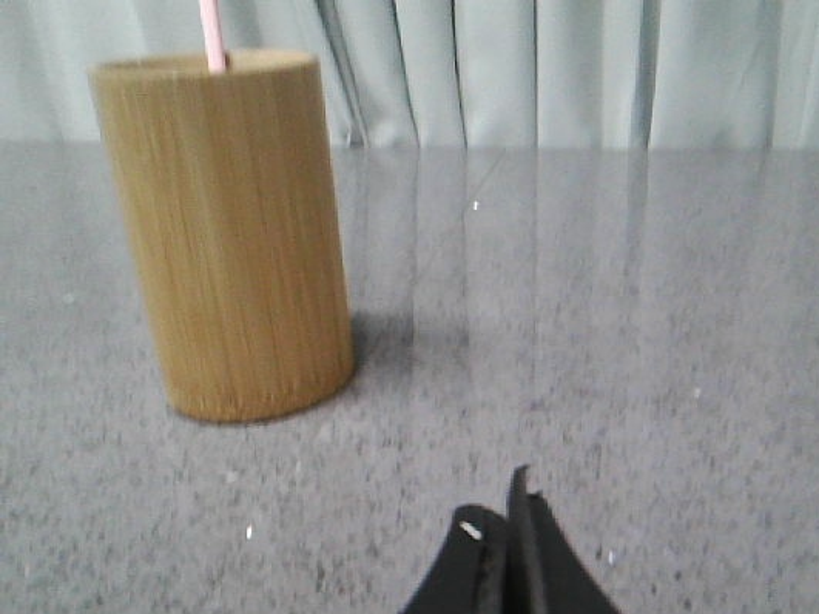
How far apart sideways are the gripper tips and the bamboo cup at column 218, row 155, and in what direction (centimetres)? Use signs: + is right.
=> -9.6
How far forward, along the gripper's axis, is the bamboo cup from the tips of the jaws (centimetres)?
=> 16.9
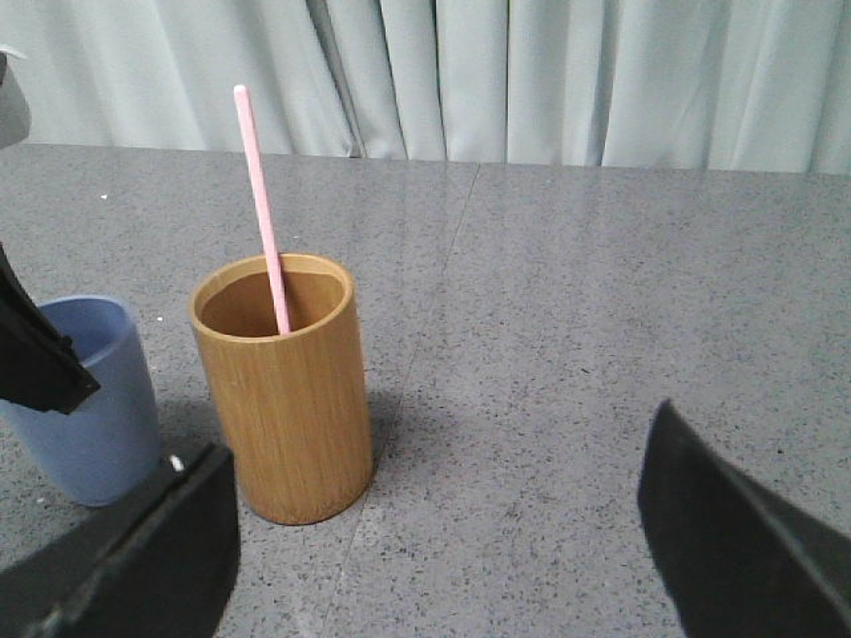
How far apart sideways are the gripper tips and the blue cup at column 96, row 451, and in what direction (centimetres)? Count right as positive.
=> -17.8
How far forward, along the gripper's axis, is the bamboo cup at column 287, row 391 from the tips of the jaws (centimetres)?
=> 18.0
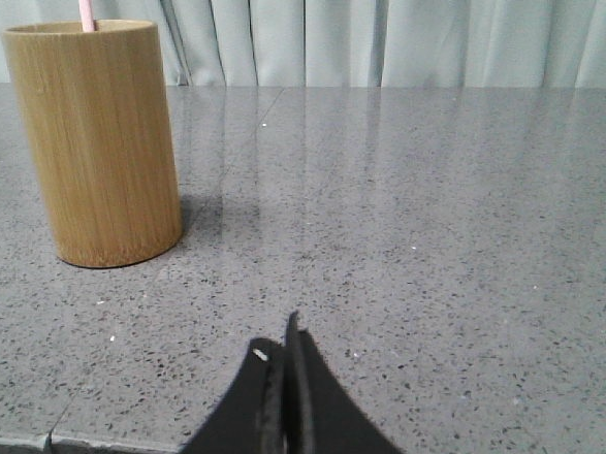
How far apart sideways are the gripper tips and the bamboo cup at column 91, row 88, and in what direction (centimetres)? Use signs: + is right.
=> -9.5
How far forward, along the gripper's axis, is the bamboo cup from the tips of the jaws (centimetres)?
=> 16.8
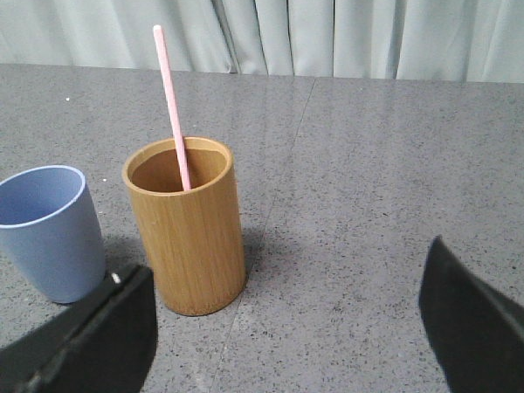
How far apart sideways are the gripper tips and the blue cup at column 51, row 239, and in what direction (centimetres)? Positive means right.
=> -17.6
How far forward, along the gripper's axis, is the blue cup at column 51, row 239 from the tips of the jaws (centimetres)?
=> 19.2
